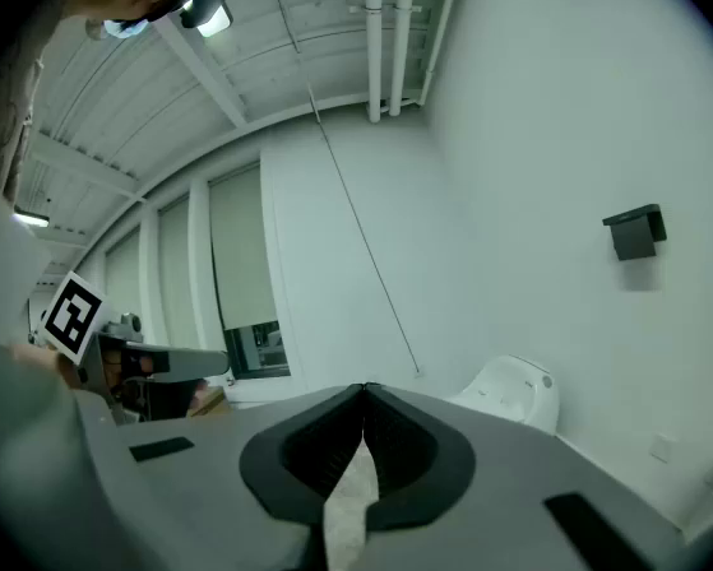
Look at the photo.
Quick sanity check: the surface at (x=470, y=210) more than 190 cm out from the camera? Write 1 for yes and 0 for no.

0

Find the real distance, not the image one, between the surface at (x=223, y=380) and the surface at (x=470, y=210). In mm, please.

2646 mm

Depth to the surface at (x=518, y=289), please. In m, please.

0.917 m

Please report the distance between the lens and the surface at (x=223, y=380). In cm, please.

158.3 cm

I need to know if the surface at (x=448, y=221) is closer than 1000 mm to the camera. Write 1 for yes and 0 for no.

0

